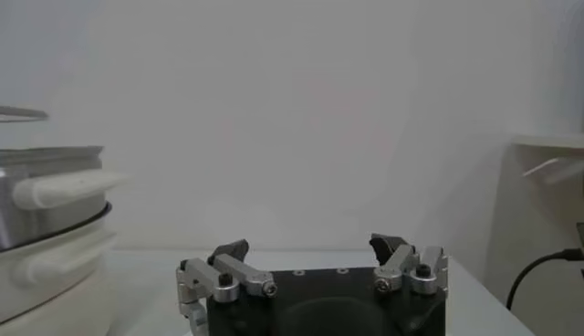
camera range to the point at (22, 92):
23 inches
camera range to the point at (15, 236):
9 inches
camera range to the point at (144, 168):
24 inches
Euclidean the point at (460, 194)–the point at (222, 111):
19 inches
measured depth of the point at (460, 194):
23 inches
